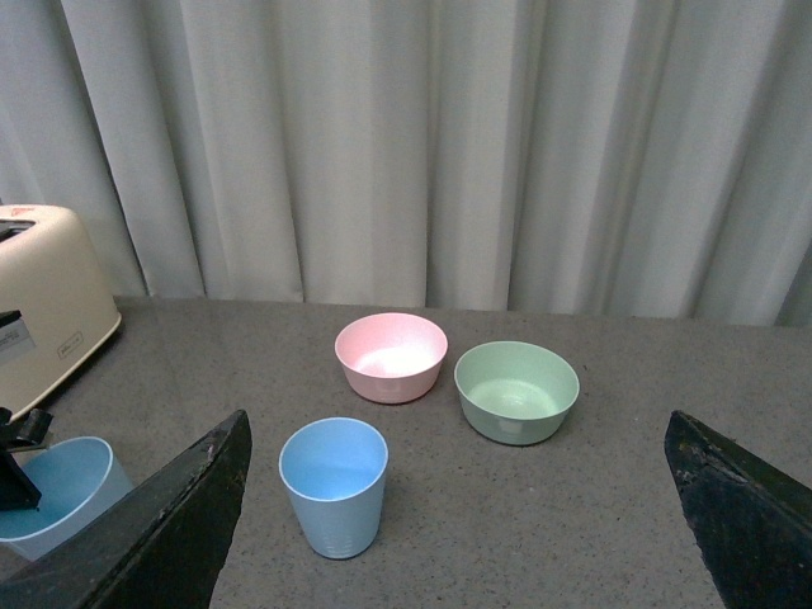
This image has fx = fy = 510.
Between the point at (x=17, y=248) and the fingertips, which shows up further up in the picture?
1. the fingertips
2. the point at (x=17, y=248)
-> 2
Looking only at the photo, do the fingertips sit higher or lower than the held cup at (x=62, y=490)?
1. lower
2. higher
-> 2
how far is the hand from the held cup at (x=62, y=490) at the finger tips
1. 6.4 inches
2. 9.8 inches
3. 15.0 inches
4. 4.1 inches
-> 3
